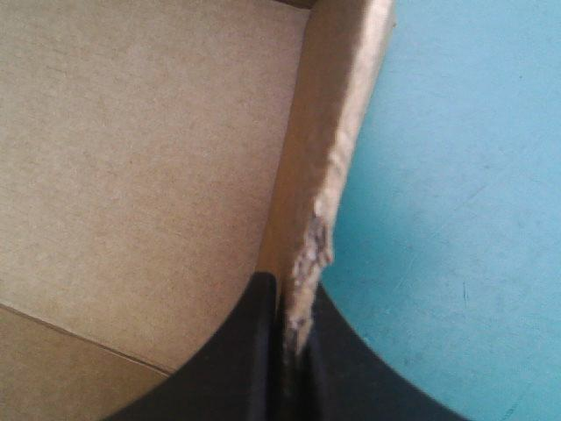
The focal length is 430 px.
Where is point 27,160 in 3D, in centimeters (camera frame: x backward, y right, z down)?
(-21.8, -12.6, -1.5)

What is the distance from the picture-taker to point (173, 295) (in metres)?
0.210

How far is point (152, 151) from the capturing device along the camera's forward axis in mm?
208

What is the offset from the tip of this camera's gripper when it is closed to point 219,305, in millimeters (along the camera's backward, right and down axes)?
(-84, -30, 23)

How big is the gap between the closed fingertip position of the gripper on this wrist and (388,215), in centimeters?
9.3

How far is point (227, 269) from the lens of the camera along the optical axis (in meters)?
0.206

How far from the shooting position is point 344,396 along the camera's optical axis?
65mm

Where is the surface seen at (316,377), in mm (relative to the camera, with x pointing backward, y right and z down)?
(-72, 6, 31)

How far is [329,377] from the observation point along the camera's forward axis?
71 millimetres

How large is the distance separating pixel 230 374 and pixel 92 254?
0.166m

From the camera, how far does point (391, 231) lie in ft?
0.652

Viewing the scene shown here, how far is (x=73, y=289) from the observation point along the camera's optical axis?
21.7cm

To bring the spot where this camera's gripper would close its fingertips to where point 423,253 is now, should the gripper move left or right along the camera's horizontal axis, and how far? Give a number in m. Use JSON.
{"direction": "right", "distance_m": 0.064}

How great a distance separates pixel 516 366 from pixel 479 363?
1.5 centimetres

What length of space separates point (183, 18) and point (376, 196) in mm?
121

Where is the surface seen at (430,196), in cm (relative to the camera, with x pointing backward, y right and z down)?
(-19.7, 6.8, 0.3)

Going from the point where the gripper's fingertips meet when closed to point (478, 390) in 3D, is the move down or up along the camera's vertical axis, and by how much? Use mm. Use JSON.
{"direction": "down", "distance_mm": 57}

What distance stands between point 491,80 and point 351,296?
0.377ft

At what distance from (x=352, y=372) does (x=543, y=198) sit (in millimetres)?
157

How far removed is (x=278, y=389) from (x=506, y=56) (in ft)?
0.566

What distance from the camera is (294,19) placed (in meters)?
0.195

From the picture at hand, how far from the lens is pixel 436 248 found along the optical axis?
19.7cm
